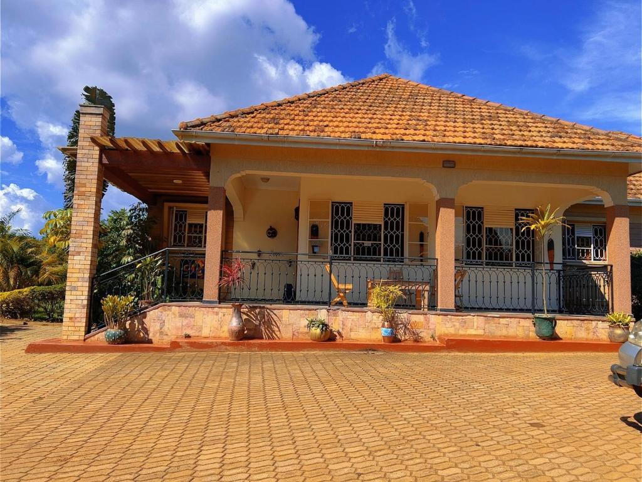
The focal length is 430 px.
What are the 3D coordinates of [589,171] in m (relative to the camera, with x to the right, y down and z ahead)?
(5.46, -1.41, 8.74)

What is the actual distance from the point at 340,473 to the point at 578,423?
8.14 ft

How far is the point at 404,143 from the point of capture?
8016 mm

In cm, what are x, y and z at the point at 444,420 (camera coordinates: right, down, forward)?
(118, 173, 413)

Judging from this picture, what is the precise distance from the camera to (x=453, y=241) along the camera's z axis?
834 centimetres

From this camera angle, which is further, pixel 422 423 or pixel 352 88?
pixel 352 88

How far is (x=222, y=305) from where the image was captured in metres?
8.08

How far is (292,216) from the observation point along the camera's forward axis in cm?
1183

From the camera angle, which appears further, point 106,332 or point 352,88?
point 352,88

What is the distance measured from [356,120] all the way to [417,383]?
549 cm

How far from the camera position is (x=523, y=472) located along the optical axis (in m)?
3.04

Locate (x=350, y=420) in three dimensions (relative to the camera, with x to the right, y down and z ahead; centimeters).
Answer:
(29, 174, 416)

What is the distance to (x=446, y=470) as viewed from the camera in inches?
121

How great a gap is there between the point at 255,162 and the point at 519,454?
264 inches

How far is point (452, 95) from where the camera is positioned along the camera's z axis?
37.1ft

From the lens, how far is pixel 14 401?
5.00 metres

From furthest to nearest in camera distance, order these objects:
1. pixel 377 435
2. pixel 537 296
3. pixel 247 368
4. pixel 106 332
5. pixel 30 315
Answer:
pixel 30 315 → pixel 537 296 → pixel 106 332 → pixel 247 368 → pixel 377 435

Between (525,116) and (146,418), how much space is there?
9755 millimetres

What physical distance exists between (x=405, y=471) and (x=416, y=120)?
752cm

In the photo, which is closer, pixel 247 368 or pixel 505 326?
pixel 247 368

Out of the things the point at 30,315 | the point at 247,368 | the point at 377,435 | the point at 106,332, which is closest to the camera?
the point at 377,435

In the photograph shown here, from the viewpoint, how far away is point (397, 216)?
10.7 metres

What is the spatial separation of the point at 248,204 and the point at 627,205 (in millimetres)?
8684
